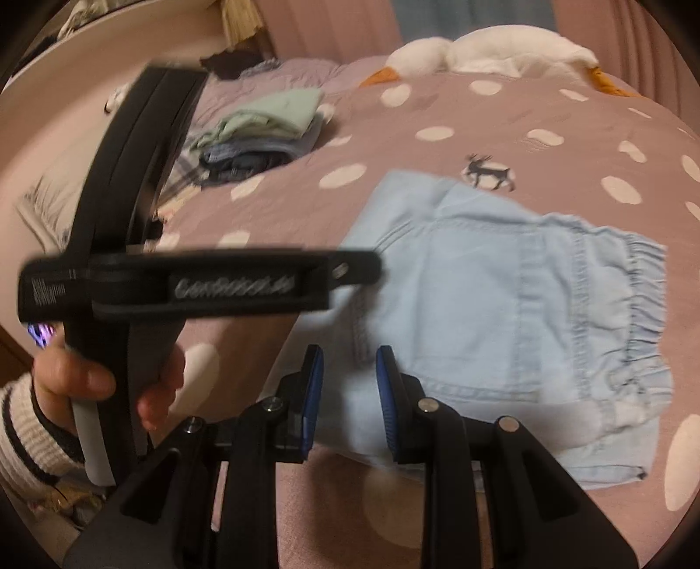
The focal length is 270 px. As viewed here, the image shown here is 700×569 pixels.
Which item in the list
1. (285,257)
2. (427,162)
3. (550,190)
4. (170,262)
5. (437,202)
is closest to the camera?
(170,262)

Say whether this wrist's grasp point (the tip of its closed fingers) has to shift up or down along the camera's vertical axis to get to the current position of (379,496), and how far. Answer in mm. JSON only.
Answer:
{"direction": "down", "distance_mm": 72}

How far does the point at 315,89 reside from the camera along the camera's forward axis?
0.452 metres

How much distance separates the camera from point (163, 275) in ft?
0.203

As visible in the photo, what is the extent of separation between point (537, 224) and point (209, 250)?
175 millimetres

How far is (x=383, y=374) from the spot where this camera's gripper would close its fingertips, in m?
0.030

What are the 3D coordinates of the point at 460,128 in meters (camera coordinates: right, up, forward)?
(0.193, 0.281, 0.391)

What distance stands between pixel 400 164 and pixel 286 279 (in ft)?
1.049

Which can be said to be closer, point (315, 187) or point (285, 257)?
point (285, 257)

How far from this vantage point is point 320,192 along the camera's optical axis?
346mm

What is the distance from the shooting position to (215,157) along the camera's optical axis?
453 millimetres

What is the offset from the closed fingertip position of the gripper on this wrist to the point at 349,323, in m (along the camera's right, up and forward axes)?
(-0.003, 0.016, 0.019)

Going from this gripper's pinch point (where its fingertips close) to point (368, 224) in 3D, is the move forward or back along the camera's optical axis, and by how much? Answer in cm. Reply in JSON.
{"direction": "forward", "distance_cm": 4.7}

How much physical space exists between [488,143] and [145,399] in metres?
0.477

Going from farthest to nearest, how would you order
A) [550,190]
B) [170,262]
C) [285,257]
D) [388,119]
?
[388,119], [550,190], [285,257], [170,262]

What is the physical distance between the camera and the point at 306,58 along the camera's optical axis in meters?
1.057

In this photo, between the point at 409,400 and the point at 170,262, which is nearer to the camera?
the point at 170,262

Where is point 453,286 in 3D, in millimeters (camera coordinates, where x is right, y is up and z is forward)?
(55, 0, 137)

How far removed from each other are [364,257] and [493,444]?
4.06 inches

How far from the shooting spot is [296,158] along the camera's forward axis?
0.464 m

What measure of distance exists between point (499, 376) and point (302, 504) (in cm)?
12.6

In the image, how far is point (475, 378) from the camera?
11.3 cm

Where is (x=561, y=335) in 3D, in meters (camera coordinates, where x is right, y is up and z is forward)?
(0.106, -0.025, 0.104)

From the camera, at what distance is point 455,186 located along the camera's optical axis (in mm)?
177

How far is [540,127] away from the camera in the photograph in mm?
326

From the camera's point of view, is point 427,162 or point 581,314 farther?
point 427,162

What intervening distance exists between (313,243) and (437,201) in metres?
0.139
